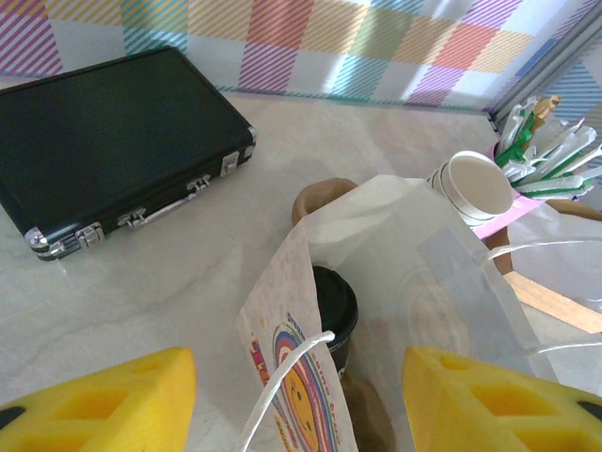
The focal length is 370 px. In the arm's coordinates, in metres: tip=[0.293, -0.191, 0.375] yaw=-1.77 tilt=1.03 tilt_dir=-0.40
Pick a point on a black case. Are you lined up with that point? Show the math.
Black case: pixel (113, 141)
Spot straight below the gripper: (190, 427)
Offset right in the image ≈ -0.137 m
Offset up in the image ≈ 0.293 m
Image right, in the arm's axes = (cos(yaw), sin(yaw)) = (cos(-1.77), sin(-1.77)) = (-0.198, -0.980)
Image up, in the arm's axes = (-sin(yaw), cos(yaw)) = (0.980, -0.198)
Move = offset right × image right + offset up × image up = -0.137 × (-0.198, -0.980) + 0.293 × (0.980, -0.198) = (0.314, 0.076) m
Target = tip + move = (0.293, -0.191) + (0.314, 0.076) = (0.607, -0.115) m
Distance to move = √(0.314² + 0.076²) = 0.323 m
Lined up (within 0.02 m)? 0.323 ≥ 0.02, so no
